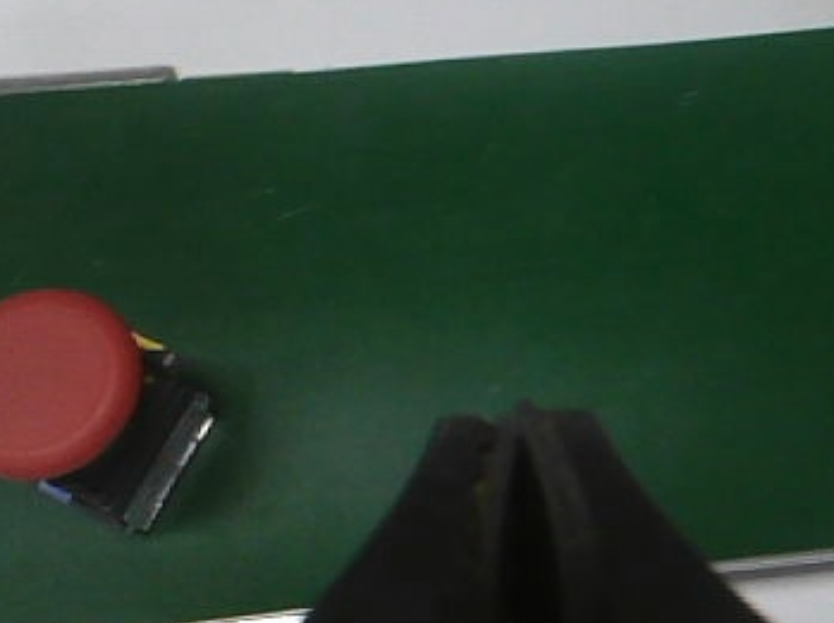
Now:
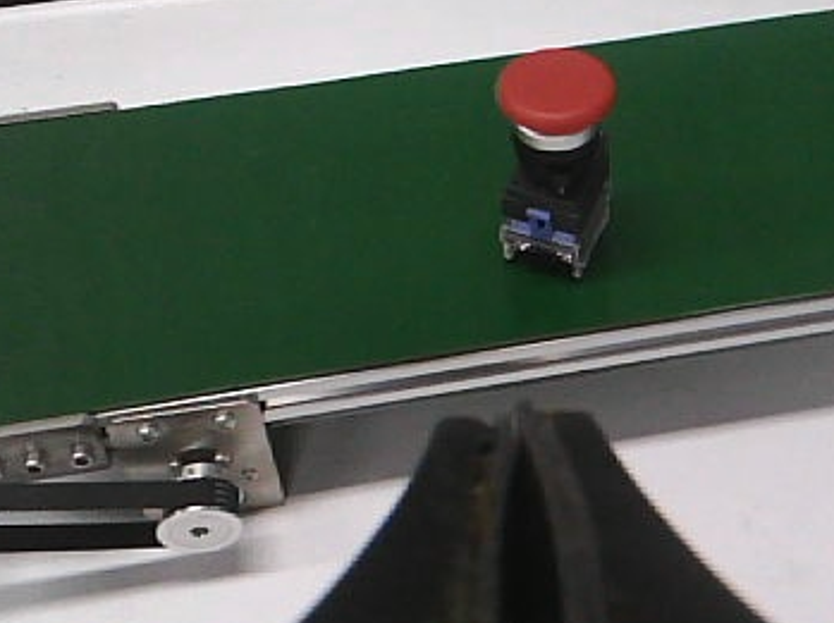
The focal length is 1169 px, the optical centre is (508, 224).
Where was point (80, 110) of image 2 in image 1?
[118, 79]
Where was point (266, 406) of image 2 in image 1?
hidden
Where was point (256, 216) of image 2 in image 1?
[379, 298]
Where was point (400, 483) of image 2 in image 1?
hidden
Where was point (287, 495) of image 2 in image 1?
hidden
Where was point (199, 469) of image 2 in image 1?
out of view
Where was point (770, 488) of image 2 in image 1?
out of view
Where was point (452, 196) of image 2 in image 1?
[652, 292]
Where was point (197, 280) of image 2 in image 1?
[301, 406]
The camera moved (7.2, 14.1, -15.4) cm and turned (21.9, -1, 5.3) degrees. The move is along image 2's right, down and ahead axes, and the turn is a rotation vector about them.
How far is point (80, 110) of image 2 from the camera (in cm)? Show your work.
Match in image 1: (118, 79)
Lens distortion: small
Without the rotation = (118, 79) rotated by (-21.9, 1, -5.3) degrees = (138, 570)
Disparity in y = 570 - 110 = 460 px
Pixels from centre = 570 - 224 = 346 px
Depth = (focal length * move down - pixels from centre * move ahead) / disparity = (1169 * 14.1 - 346 * (-15.4)) / 460 = (16482.9 - (-5328.4)) / 460 = 21811.3 / 460 = 47.4 cm
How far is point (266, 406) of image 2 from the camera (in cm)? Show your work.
Match in image 1: hidden, so can't triangulate
Estimated depth ≈ 39.1 cm
